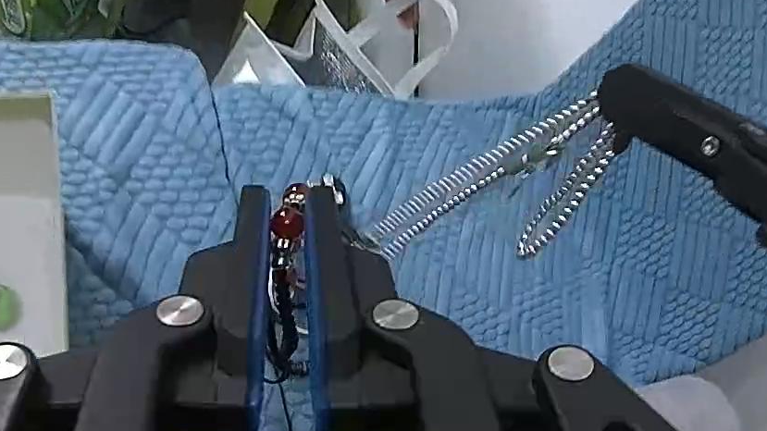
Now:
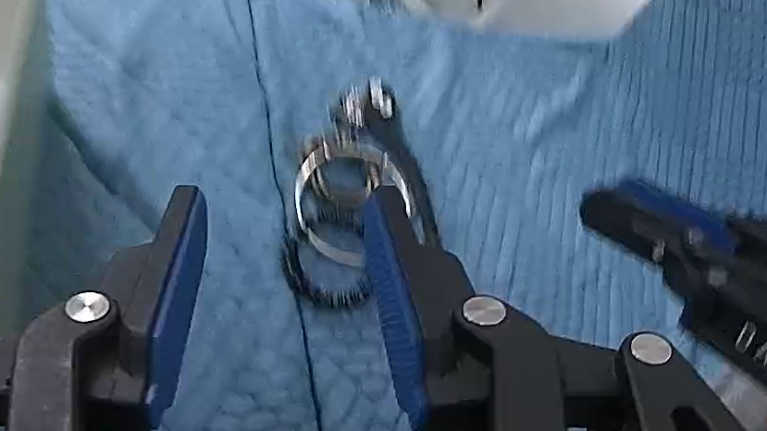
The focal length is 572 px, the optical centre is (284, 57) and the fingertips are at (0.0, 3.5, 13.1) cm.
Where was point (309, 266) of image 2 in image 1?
[282, 342]
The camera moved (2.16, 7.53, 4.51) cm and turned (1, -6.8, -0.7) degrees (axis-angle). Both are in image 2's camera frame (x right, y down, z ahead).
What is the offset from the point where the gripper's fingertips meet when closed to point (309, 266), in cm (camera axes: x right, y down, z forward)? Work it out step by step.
Same point in image 1: (282, 342)
Lens distortion: too large to triangulate
Depth ≈ 26.3 cm
Right of the camera ≈ 1.2 cm
Down from the camera ≈ 10.1 cm
From the fingertips = (right, down, depth) - fingertips = (1.2, 10.1, 26.3) - (0.0, 3.5, 13.1) = (1.2, 6.6, 13.2) cm
Between the fingers? no
